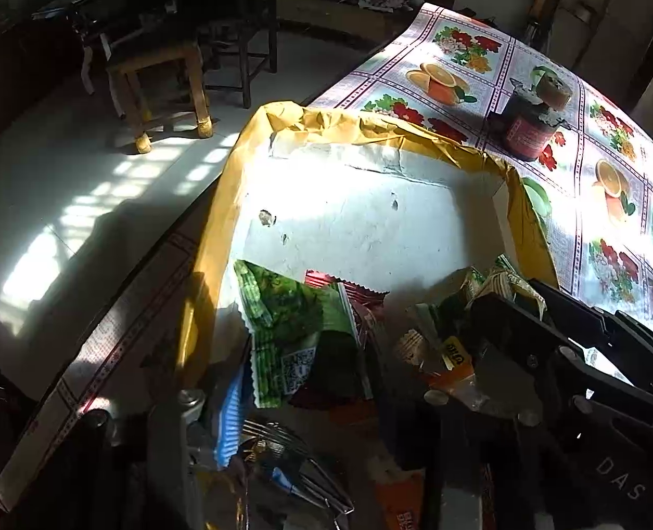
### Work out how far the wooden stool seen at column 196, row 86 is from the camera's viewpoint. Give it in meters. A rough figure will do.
about 1.07 m

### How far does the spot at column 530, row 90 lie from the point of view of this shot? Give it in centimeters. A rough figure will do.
about 22 cm

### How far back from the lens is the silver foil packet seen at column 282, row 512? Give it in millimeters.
about 81 mm

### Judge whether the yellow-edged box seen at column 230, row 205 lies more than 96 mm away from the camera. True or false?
true

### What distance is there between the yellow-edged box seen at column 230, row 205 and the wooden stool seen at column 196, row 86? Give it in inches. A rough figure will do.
about 49 in

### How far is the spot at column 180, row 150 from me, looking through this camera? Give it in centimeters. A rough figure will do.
about 122 cm

